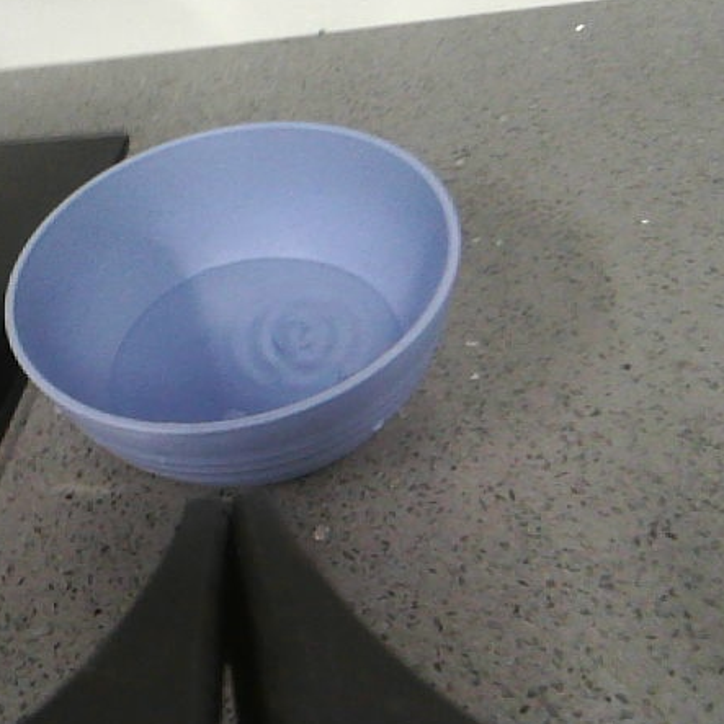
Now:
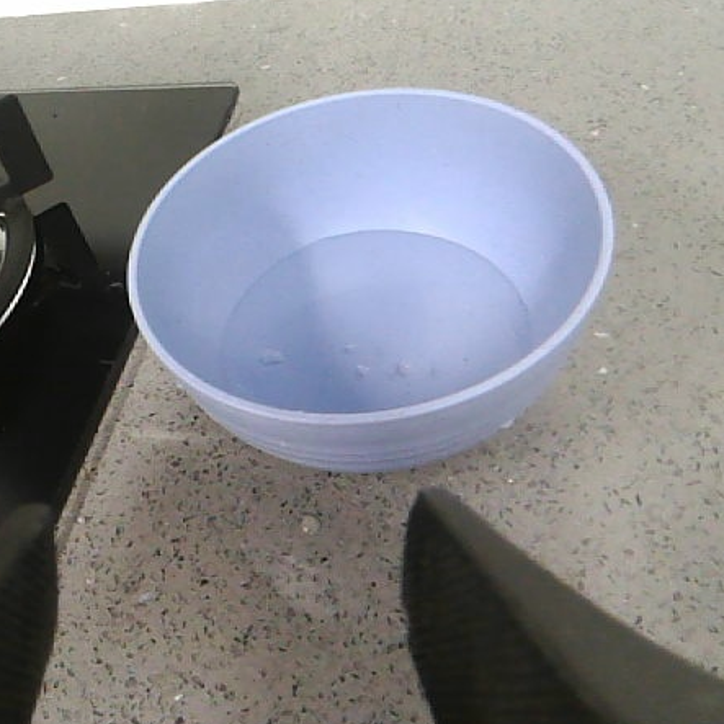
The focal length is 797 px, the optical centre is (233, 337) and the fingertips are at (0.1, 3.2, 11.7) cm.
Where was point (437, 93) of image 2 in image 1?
[302, 126]
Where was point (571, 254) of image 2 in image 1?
[429, 264]
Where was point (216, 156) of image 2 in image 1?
[94, 192]
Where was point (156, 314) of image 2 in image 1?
[35, 345]
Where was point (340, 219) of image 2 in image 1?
[223, 250]
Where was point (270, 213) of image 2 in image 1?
[153, 246]
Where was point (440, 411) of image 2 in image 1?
[304, 411]
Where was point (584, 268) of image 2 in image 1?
[438, 274]
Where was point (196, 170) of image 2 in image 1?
[75, 207]
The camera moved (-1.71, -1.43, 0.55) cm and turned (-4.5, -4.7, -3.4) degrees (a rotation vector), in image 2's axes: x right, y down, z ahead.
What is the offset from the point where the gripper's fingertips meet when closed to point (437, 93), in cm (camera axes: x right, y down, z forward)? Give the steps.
Match in image 1: (302, 126)
Lens distortion: small
Without the rotation = (302, 126) rotated by (4.5, 4.7, 3.4) degrees = (386, 61)
Disparity in x = 386 - 437 = -51 px
Pixels from centre = 386 - 233 = 153 px
Depth = (focal length * move right - pixels from centre * move ahead) / disparity = (797 * (-1.71) - 153 * 0.55) / (-51) = (-1362.87 - 84.15) / (-51) = -1447.02 / (-51) = 28.4 cm
Right of the camera = (x - centre x) * depth / focal length = (437 - 233) * 28.4 / 797 = 7.3 cm
Down from the camera = (y - centre y) * depth / focal length = (93 - 337) * 28.4 / 797 = -8.7 cm
Offset = (right, down, depth) - fingertips = (7.3, -8.7, 28.4) - (0.1, 3.2, 11.7) = (7.2, -11.9, 16.7) cm
If I closed now, would that point be between the fingertips? no
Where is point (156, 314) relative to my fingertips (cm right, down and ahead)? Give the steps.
Match in image 1: (35, 345)
Lens distortion: small
Without the rotation = (35, 345) rotated by (4.5, 4.7, 3.4) degrees = (104, 273)
Disparity in x = 104 - 156 = -52 px
Pixels from centre = 104 - 233 = -129 px
Depth = (focal length * move right - pixels from centre * move ahead) / disparity = (797 * (-1.71) - (-129) * 0.55) / (-52) = (-1362.87 - (-70.95)) / (-52) = -1291.92 / (-52) = 24.8 cm
Right of the camera = (x - centre x) * depth / focal length = (156 - 233) * 24.8 / 797 = -2.4 cm
Down from the camera = (y - centre y) * depth / focal length = (314 - 337) * 24.8 / 797 = -0.7 cm
Offset = (right, down, depth) - fingertips = (-2.4, -0.7, 24.8) - (0.1, 3.2, 11.7) = (-2.5, -3.9, 13.1) cm
If I closed now, would that point be between the fingertips? no
